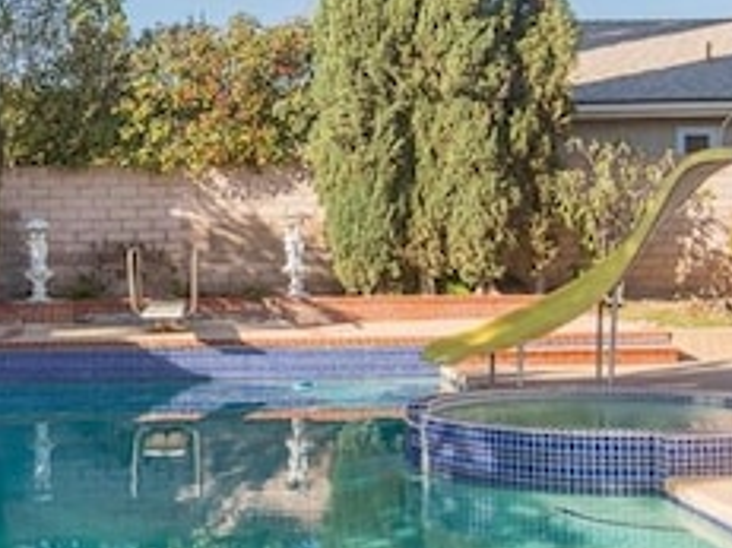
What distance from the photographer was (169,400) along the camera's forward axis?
1436cm

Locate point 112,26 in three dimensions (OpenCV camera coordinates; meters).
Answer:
(-4.07, -4.00, 21.12)

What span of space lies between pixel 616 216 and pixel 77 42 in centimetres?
878

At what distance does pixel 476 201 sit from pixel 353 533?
10.2 m

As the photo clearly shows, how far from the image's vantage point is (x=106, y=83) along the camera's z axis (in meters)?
20.6

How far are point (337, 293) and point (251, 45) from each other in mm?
3894

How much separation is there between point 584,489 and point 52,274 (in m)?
11.7

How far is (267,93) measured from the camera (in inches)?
787

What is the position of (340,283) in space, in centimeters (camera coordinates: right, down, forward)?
(-39, 14, 1984)

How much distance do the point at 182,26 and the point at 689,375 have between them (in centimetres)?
1028

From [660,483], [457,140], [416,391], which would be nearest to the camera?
[660,483]

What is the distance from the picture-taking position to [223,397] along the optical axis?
1451 cm

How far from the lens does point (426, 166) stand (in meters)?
18.5

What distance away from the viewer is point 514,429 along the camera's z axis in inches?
388

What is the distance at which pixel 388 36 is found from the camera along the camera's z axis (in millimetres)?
18380

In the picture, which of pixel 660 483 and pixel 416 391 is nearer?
pixel 660 483

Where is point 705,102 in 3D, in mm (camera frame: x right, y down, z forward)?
(5046, -2611, 21323)

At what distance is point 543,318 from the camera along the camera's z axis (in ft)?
38.3

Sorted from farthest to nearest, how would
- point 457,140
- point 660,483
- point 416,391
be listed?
point 457,140, point 416,391, point 660,483

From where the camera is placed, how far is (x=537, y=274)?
19.2m

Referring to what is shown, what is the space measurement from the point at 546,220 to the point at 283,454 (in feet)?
27.9

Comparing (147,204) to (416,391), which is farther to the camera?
(147,204)
